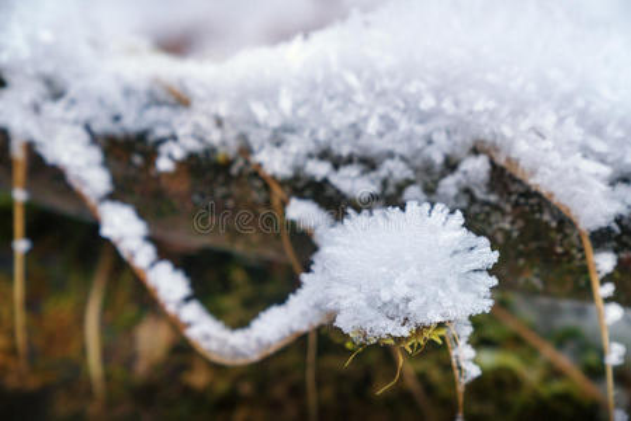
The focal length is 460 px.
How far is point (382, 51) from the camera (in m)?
0.06
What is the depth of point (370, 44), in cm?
6.0
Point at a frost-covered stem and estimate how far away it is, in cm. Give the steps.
Location: (232, 336)
Opposite edges: (77, 192), (277, 350)
Apparent size = sqrt((277 - 77)**2 + (350 - 192)**2) = 255 px
True size ~ 3.7 cm
Distance from the camera = focal length * true size / apparent size = 460 * 3.7 / 255 = 6.7 cm
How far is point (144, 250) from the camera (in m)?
0.07
